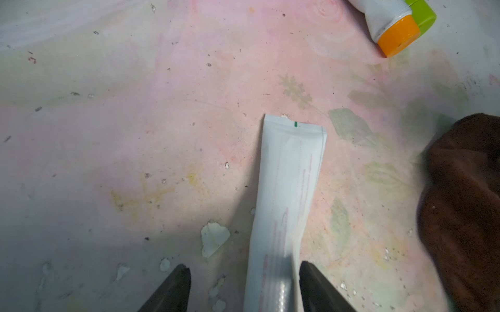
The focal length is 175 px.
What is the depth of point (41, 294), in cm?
8.9
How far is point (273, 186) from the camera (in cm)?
11.9
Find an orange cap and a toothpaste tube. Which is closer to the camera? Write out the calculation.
Orange cap: at (398, 35), depth ≈ 16.7 cm
Toothpaste tube: at (289, 188), depth ≈ 11.9 cm
Depths: 11.9 < 16.7
Closer to the camera: toothpaste tube
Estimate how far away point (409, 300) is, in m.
0.130
